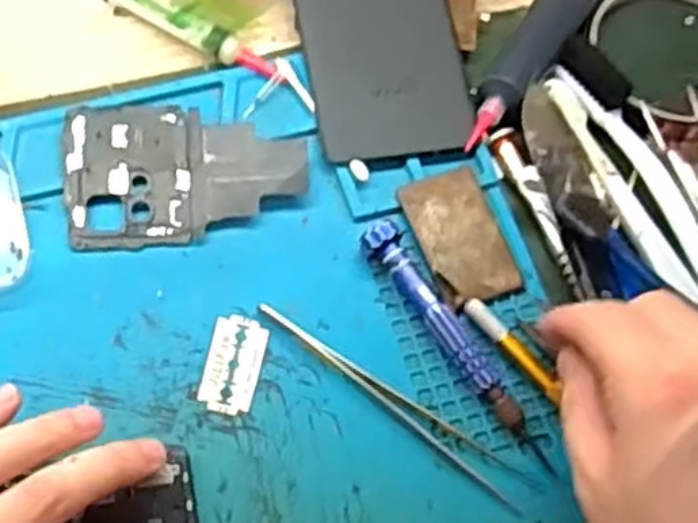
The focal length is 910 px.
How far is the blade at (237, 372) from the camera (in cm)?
38.2
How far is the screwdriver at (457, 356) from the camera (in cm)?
38.1
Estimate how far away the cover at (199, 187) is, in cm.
40.5
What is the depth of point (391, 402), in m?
0.377
